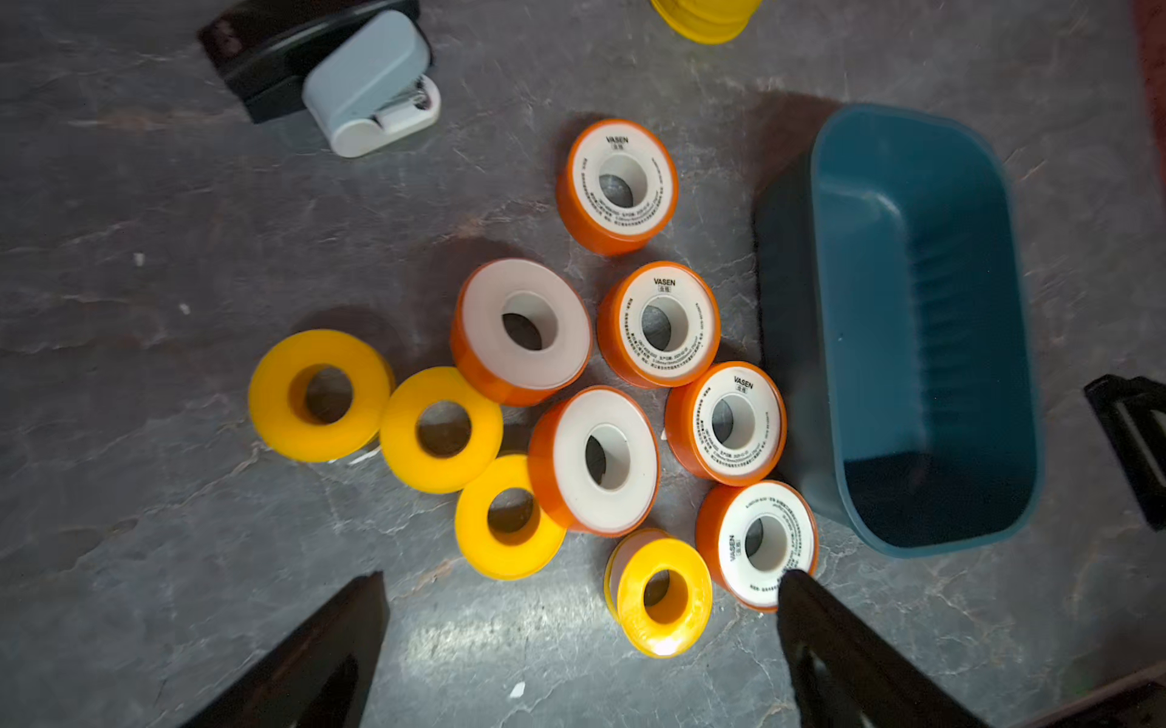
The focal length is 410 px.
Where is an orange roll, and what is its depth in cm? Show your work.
Position in the image: (738, 461)
Endpoints: (699, 376), (760, 480)
Apparent size = sqrt((760 - 699)^2 + (480 - 376)^2) = 121 px
Actual size ≈ 7.0 cm
Depth = focal length * actual size / apparent size = 410 * 7.0 / 121 = 23.7 cm
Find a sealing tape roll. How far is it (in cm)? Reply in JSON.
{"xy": [310, 441], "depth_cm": 18.7}
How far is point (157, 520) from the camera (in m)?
0.189
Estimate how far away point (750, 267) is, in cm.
28.8
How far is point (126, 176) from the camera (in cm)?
19.8
